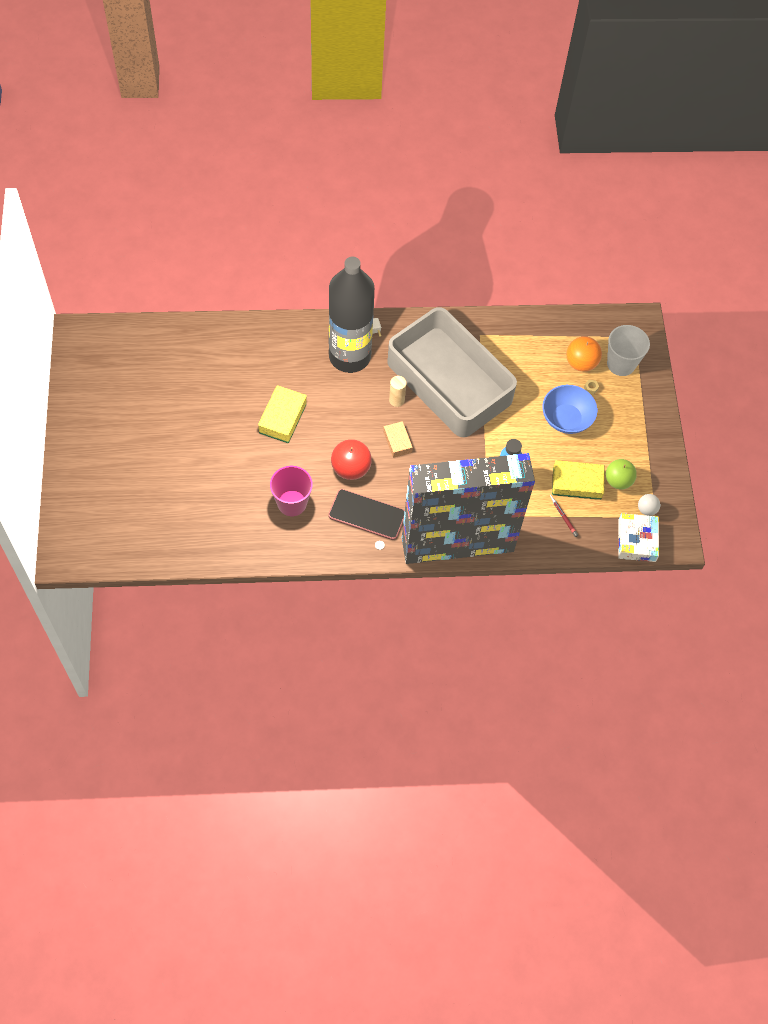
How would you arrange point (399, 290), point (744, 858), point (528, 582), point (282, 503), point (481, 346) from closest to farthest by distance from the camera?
point (282, 503) < point (481, 346) < point (744, 858) < point (528, 582) < point (399, 290)

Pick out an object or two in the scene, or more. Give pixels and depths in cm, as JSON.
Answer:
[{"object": "ball", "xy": [649, 504], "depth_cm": 259.3}, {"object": "bowl", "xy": [569, 409], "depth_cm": 272.5}]

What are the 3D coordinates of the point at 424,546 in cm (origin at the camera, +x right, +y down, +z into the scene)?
(7.6, 6.5, 250.1)

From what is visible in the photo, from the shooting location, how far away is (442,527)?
243.7 cm

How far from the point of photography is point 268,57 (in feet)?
13.040

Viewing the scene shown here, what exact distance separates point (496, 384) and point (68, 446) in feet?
2.862

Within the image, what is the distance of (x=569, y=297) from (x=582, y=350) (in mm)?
950

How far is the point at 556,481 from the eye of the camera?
261.9cm

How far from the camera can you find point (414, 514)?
237.2 cm

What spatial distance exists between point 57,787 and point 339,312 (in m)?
1.255

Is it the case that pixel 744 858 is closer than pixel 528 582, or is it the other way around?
pixel 744 858

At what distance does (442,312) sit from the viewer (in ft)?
9.017

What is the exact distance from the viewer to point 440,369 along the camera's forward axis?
2757 mm

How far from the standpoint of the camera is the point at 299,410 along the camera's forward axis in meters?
2.666

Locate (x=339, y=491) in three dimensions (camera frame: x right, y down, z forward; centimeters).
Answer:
(-8.7, -4.0, 261.8)

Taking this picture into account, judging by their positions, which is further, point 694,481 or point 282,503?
point 694,481

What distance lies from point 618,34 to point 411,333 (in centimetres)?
124.7

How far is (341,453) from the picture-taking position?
258.6 cm
